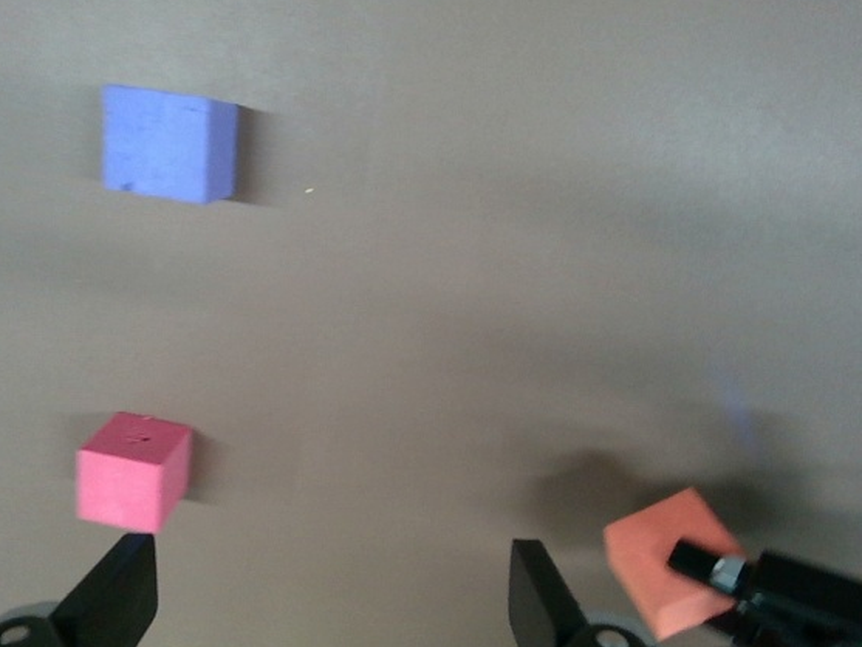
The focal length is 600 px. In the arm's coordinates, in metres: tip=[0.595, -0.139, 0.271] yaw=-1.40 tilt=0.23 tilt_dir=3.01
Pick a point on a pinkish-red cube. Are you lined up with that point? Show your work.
Pinkish-red cube: at (132, 469)
Going straight down, the gripper lands at: (382, 315)
Gap right in the picture ≈ -0.174 m
Gap up in the picture ≈ -0.096 m
Picture right, in the arm's axes = (cos(yaw), sin(yaw)) = (cos(-1.40), sin(-1.40)) = (0.170, -0.985)
Picture up, in the arm's axes = (-sin(yaw), cos(yaw)) = (0.985, 0.170)
Move = gap right × picture right + gap up × picture up = -0.174 × (0.170, -0.985) + (-0.096) × (0.985, 0.170) = (-0.124, 0.155) m
New position = tip + move = (0.595, -0.139) + (-0.124, 0.155) = (0.471, 0.016) m
Length of the move = √((-0.124)² + 0.155²) = 0.198 m
Lined up (within 0.02 m)? 0.198 ≥ 0.02, so no
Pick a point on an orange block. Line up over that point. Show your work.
Orange block: at (660, 559)
Going straight down, the gripper lands at: (382, 315)
Gap right in the picture ≈ 0.179 m
Gap up in the picture ≈ -0.139 m
Picture right, in the arm's axes = (cos(yaw), sin(yaw)) = (cos(-1.40), sin(-1.40)) = (0.170, -0.985)
Picture up, in the arm's axes = (-sin(yaw), cos(yaw)) = (0.985, 0.170)
Move = gap right × picture right + gap up × picture up = 0.179 × (0.170, -0.985) + (-0.139) × (0.985, 0.170) = (-0.106, -0.200) m
New position = tip + move = (0.595, -0.139) + (-0.106, -0.200) = (0.489, -0.339) m
Length of the move = √((-0.106)² + (-0.200)²) = 0.226 m
Lined up before the move (within 0.02 m)? 0.226 ≥ 0.02, so no
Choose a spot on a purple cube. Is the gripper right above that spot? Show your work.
Purple cube: at (169, 141)
Going straight down, the gripper lands at: (382, 315)
Gap right in the picture ≈ -0.116 m
Gap up in the picture ≈ 0.121 m
Picture right, in the arm's axes = (cos(yaw), sin(yaw)) = (cos(-1.40), sin(-1.40)) = (0.170, -0.985)
Picture up, in the arm's axes = (-sin(yaw), cos(yaw)) = (0.985, 0.170)
Move = gap right × picture right + gap up × picture up = -0.116 × (0.170, -0.985) + 0.121 × (0.985, 0.170) = (0.099, 0.135) m
New position = tip + move = (0.595, -0.139) + (0.099, 0.135) = (0.694, -0.004) m
Length of the move = √(0.099² + 0.135²) = 0.167 m
Lined up (within 0.02 m)? 0.167 ≥ 0.02, so no
